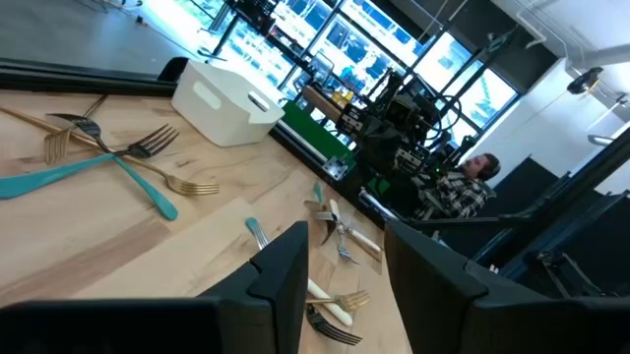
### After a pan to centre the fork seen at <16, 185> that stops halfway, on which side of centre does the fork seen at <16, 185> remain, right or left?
Left

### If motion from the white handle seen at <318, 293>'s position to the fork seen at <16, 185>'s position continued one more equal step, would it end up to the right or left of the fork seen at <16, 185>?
Left

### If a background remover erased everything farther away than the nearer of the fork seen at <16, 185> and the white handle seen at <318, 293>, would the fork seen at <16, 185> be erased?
No

